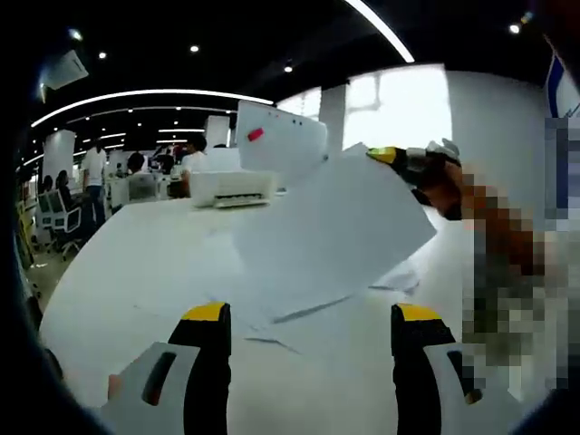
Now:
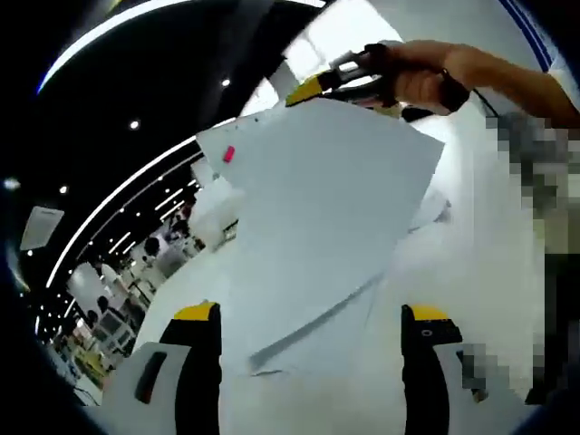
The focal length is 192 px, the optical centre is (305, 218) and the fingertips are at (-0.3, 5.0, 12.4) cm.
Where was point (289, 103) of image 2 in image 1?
[370, 154]
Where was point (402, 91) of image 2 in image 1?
[433, 191]
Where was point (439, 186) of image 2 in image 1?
[415, 267]
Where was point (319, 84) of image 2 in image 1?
[394, 157]
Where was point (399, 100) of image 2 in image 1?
[426, 192]
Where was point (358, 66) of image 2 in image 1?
[421, 161]
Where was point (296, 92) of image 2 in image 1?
[382, 154]
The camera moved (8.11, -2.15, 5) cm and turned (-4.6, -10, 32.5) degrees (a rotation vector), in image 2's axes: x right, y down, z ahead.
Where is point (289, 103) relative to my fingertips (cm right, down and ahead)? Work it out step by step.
Same point in image 1: (370, 154)
Lens distortion: significant, but it mostly cancels in the depth
Corrected for the turn = (370, 154) rotated by (4.6, 10, -32.5) degrees = (356, 95)
Shift in x = 356 − 289 = 67 px
Pixels from centre = 356 − 305 = 51 px
Depth = (focal length × move right − pixels from centre × move ahead) / shift = (192 × 8.11 − 51 × 5) / 67 = (1557.12 − 255) / 67 = 1302.12 / 67 = 19.4 cm
Right of the camera ≈ -1.8 cm
Down from the camera ≈ -13.4 cm
From the fingertips = (right, down, depth) − fingertips = (-1.8, -13.4, 19.4) − (-0.3, 5.0, 12.4) = (-1.5, -18.4, 7.0) cm
Between the fingers? no
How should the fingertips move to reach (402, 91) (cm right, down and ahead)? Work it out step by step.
Same point in image 1: (433, 191)
Lens distortion: too large to triangulate
Depth by eye ≈ 14.3 cm
Right of the camera ≈ 9.9 cm
Down from the camera ≈ -12.9 cm
From the fingertips = (right, down, depth) − fingertips = (9.9, -12.9, 14.3) − (-0.3, 5.0, 12.4) = (10.2, -17.9, 1.9) cm
Between the fingers? no
